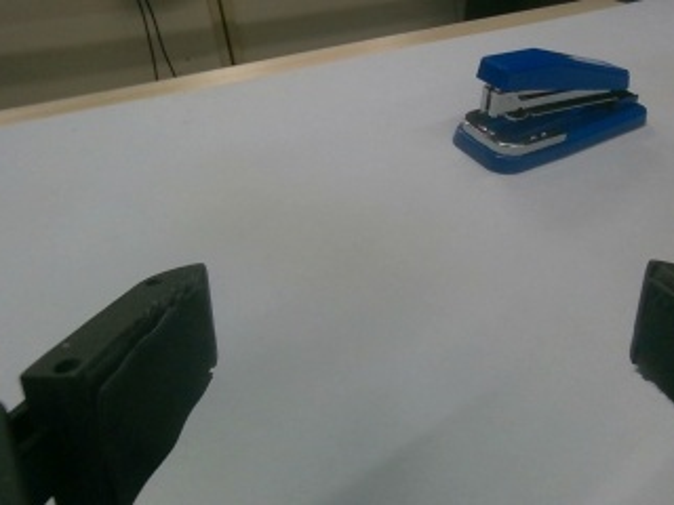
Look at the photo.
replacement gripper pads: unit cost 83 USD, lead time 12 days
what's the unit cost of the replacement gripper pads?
83 USD

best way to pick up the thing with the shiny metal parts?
Grip it across the sides of its body and avoid pressing the top arm down.

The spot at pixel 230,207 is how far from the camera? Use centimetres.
25.9

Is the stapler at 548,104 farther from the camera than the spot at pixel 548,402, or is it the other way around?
stapler at 548,104

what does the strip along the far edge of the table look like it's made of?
light-coloured wood

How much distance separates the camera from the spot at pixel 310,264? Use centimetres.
22.1

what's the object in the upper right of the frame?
a blue stapler

